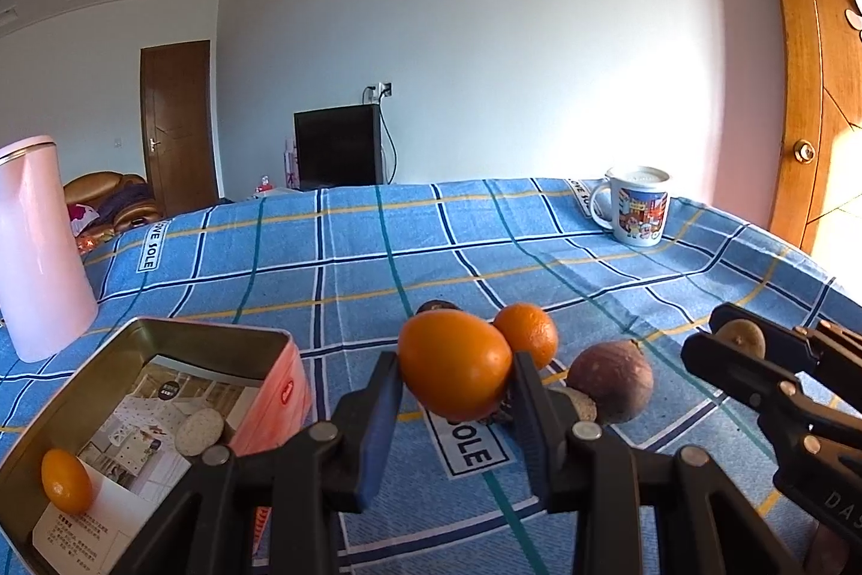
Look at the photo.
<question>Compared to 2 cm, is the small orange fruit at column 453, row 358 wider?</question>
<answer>Yes</answer>
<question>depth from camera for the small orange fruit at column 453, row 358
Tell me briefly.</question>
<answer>Close to 10.5 cm.</answer>
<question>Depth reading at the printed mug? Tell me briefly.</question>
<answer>Approximately 42.5 cm.</answer>
